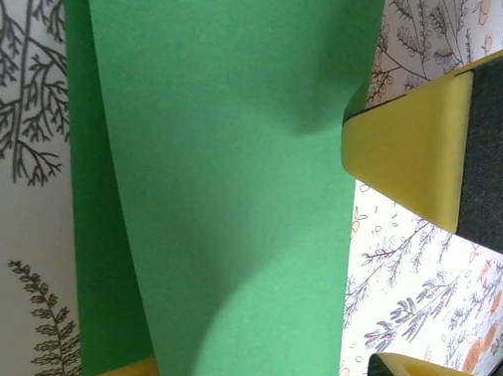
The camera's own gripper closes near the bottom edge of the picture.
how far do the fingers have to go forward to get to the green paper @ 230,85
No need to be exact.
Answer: 3 centimetres
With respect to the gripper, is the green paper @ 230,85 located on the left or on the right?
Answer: Left
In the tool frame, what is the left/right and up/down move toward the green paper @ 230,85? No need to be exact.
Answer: Left by 1 centimetre, then up by 6 centimetres
